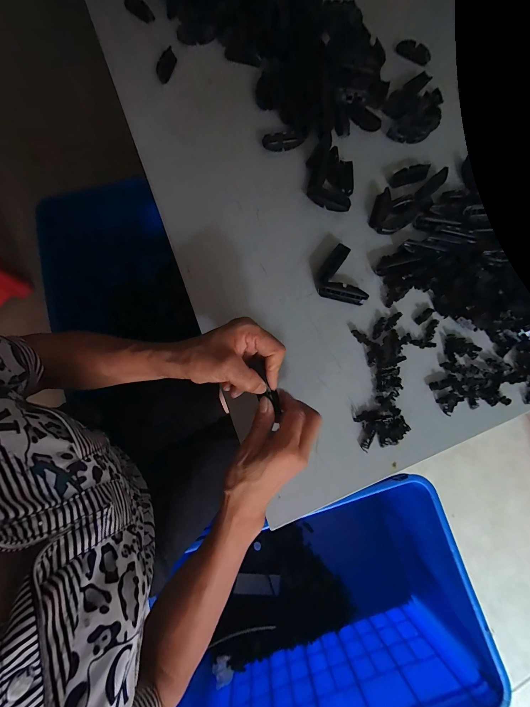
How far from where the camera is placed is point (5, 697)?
13.8 cm

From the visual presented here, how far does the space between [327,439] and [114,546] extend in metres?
0.250

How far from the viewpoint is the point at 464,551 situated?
85.8 centimetres

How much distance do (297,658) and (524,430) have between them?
3.218 ft

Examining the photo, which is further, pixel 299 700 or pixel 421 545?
pixel 421 545

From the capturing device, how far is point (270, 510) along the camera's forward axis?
13.06 inches

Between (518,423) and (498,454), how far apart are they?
0.129 meters

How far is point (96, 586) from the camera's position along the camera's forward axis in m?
0.202

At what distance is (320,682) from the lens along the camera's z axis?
61.5 cm

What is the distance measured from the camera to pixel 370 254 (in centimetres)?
43.6

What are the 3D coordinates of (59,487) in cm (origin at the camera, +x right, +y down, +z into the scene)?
(-15.8, 10.2, 21.1)

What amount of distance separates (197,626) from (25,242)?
5.706ft

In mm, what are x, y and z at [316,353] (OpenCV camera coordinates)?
(72, 0, 382)

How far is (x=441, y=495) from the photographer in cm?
90.6

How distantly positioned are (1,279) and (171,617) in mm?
1119

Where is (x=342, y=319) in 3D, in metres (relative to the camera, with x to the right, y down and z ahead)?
(0.113, -0.050, 0.402)

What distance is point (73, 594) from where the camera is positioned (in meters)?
0.189

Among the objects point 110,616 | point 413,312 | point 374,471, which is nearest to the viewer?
point 110,616

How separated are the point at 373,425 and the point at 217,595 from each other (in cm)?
25.7

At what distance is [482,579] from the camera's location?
2.775ft

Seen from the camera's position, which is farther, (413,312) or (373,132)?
(373,132)

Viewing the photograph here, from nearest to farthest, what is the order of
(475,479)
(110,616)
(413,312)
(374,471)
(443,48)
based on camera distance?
(110,616) → (374,471) → (413,312) → (443,48) → (475,479)

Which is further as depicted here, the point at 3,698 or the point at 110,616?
the point at 110,616
